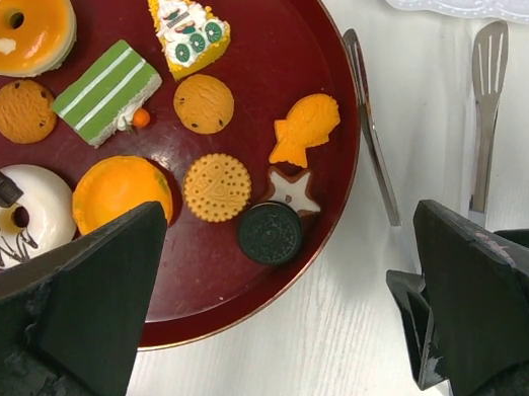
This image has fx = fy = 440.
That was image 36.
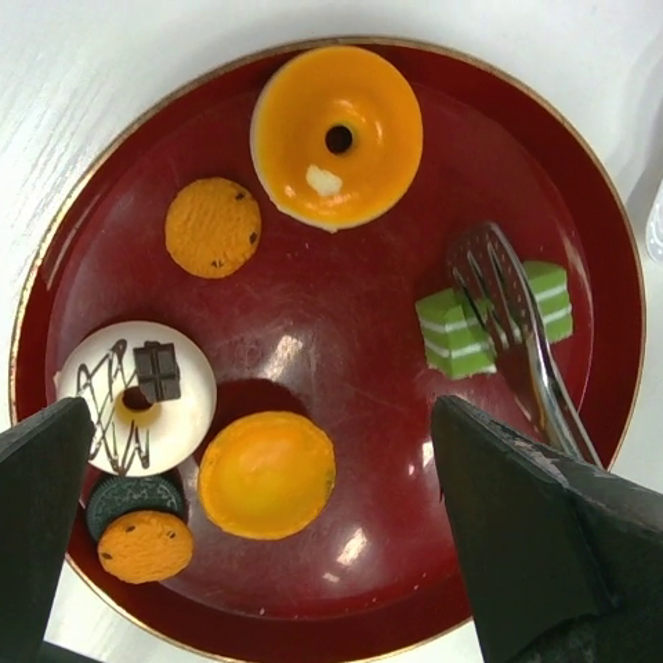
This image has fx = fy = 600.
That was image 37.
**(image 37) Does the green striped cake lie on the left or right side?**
right

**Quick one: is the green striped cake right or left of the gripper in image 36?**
left

